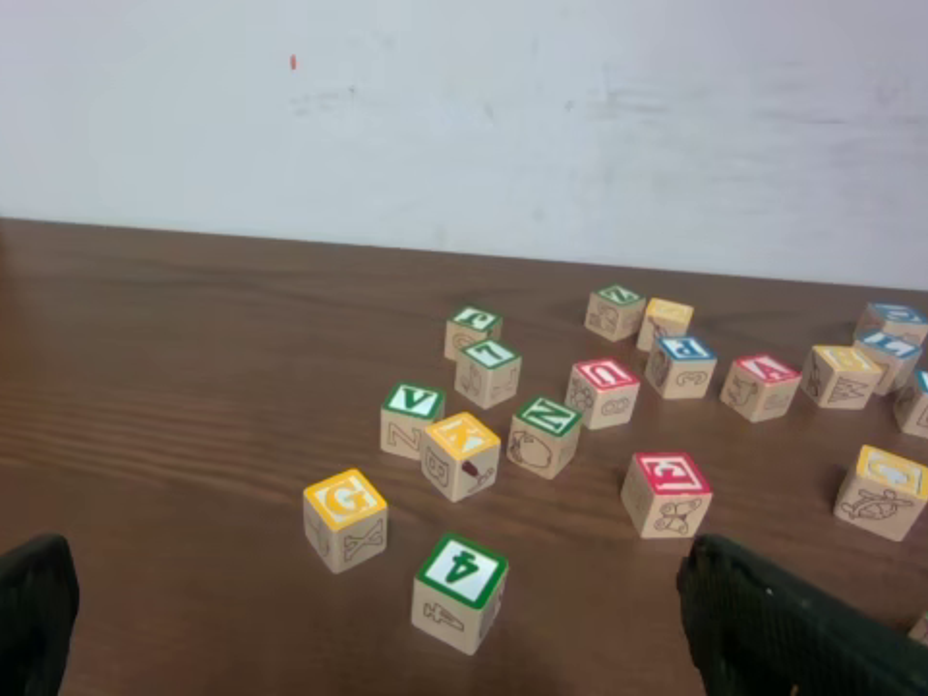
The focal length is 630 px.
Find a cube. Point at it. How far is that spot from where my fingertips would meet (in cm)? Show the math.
Where the fingertips would meet: at (367, 571), depth ≈ 9.5 cm
Cube: at (461, 577), depth ≈ 25.6 cm
Ahead = object depth - fingertip depth = 25.6 - 9.5 = 16.1 cm
Right of the fingertips ≈ 3.7 cm
Down from the fingertips ≈ 5.9 cm
Distance = sqrt(ahead^2 + right^2 + down^2) = sqrt(16.1^2 + 3.7^2 + 5.9^2) = 17.5 cm
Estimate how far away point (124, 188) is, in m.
0.65
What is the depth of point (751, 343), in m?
0.47
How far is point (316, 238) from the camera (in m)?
0.64
